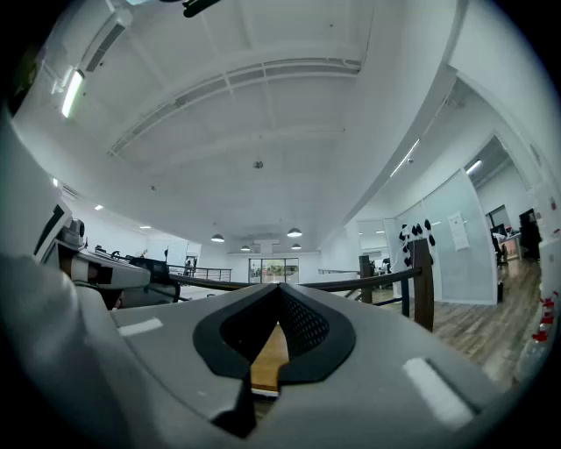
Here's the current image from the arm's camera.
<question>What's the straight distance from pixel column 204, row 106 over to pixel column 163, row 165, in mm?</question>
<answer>Around 2184 mm, point to point.</answer>
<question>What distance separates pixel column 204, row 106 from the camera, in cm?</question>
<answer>About 168.1 cm from the camera.</answer>
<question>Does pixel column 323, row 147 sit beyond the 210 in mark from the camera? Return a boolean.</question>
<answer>false</answer>
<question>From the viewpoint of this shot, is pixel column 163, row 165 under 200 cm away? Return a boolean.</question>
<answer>false</answer>
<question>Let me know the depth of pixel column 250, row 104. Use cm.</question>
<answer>178.6 cm from the camera.</answer>
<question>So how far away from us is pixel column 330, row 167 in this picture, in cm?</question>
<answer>Around 321.2 cm.</answer>
